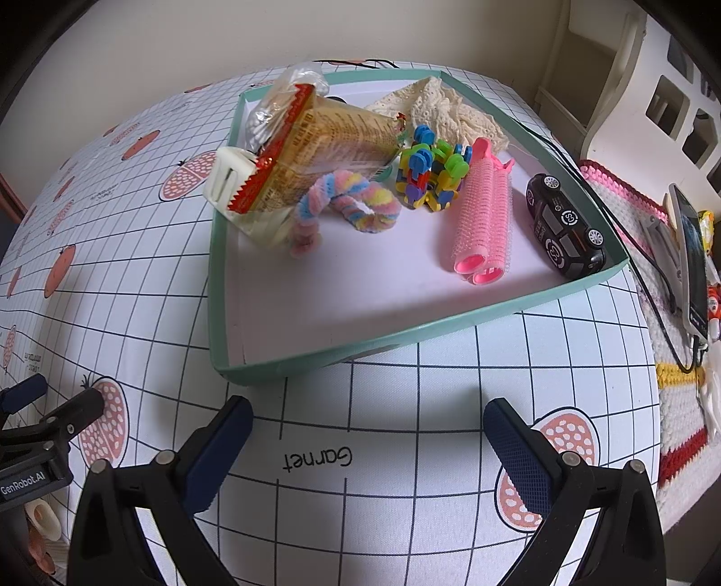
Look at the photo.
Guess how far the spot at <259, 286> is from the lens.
~5.4 inches
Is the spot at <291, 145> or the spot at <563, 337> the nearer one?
the spot at <291, 145>
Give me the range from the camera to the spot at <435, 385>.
~4.7 inches
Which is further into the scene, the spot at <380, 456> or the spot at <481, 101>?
the spot at <481, 101>
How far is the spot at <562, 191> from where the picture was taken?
~4.9 inches
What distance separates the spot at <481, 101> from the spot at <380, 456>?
~12.0 inches
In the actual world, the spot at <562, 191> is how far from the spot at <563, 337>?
~3.5 inches
